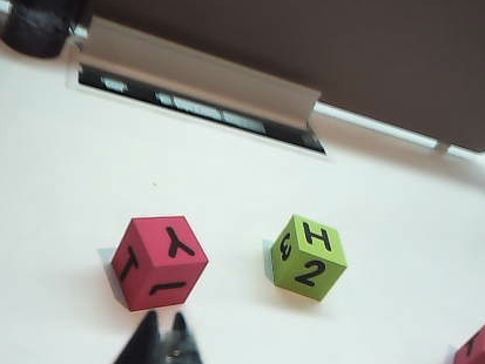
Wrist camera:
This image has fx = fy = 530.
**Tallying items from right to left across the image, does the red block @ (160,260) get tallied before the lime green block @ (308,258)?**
no

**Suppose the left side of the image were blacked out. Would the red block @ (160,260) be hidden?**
yes

